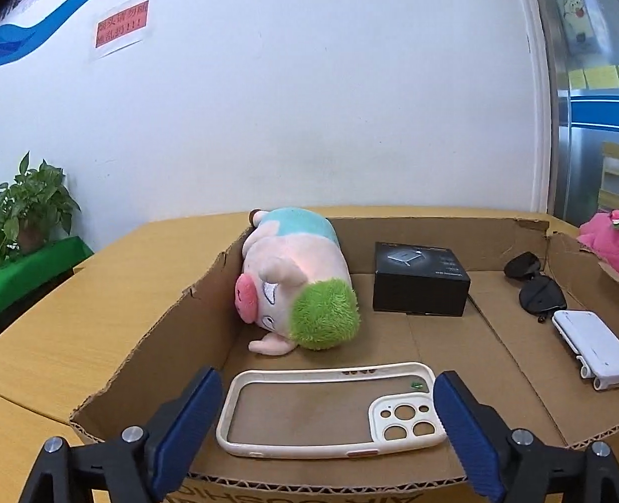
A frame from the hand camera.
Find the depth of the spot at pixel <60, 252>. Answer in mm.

approx. 864 millimetres

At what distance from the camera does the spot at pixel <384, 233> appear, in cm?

approx. 39.6 centimetres

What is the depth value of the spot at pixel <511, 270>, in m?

approx. 0.353 metres

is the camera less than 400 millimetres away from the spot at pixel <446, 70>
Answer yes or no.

no

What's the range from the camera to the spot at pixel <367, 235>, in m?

approx. 0.396 metres

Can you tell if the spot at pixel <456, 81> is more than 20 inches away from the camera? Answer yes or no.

yes

